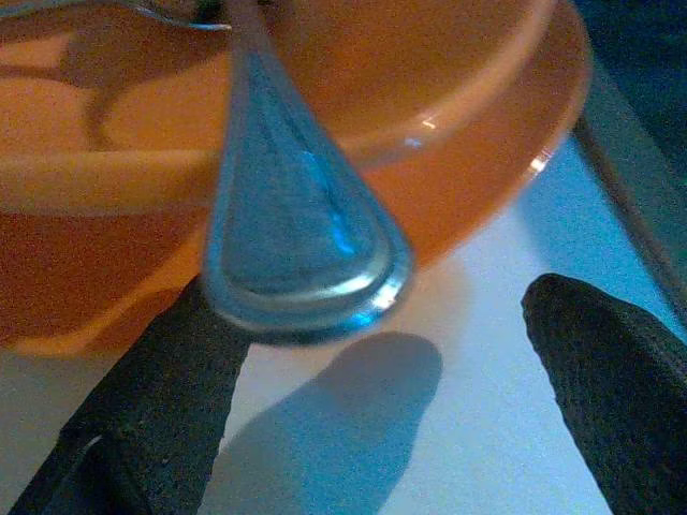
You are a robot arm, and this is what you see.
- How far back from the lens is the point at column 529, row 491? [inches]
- 4.2 inches.
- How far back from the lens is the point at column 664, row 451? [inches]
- 2.4 inches.
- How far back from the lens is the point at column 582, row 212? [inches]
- 5.9 inches.
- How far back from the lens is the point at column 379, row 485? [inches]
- 4.2 inches.
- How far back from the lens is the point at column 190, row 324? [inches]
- 2.8 inches.
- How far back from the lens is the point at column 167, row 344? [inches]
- 2.7 inches.
